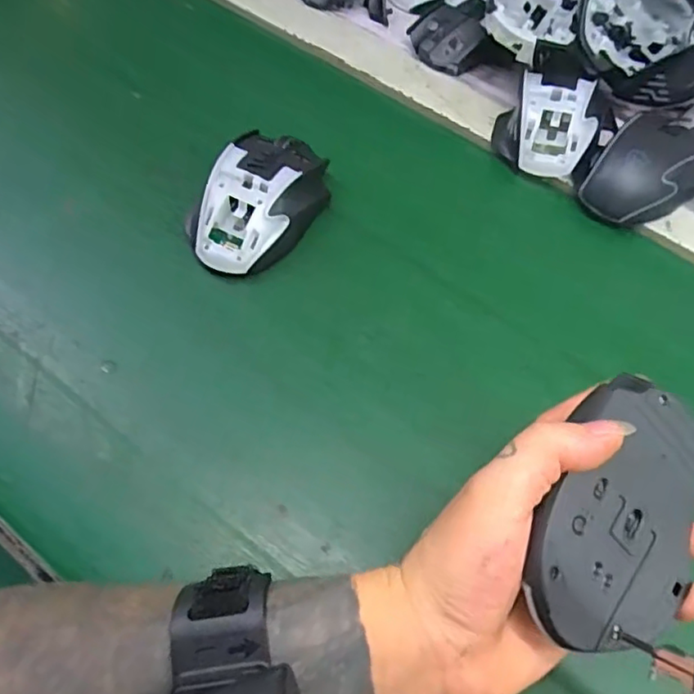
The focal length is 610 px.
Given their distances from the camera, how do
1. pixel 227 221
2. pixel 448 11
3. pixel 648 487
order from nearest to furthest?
pixel 648 487, pixel 227 221, pixel 448 11

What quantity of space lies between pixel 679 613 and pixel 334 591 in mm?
137

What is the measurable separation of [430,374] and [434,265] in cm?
8.2

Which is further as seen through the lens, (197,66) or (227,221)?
(197,66)

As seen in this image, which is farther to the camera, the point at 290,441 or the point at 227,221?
the point at 227,221

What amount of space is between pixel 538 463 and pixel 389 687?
101mm

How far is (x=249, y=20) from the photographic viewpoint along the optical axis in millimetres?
515

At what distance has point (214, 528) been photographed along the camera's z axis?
1.058 feet

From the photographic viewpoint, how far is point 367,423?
13.86 inches

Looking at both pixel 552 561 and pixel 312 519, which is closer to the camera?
pixel 552 561

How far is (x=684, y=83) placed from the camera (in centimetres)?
43.5

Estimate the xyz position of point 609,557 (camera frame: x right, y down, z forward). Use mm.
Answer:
(100, 81, 234)

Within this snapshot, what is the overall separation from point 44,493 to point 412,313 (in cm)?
23.7

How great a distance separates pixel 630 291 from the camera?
40.0 cm

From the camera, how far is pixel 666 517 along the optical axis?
0.247 metres

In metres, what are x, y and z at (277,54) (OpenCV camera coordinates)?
(-0.057, -0.241, 0.502)

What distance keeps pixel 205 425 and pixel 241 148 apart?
185 mm

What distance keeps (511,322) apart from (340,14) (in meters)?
0.324

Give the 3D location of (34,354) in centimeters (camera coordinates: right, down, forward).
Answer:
(-18.8, 0.5, 36.6)

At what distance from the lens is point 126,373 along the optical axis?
14.52 inches

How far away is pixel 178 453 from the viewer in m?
0.349

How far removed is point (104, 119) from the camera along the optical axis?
45.8 cm

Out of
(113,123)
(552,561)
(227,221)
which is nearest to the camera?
(552,561)
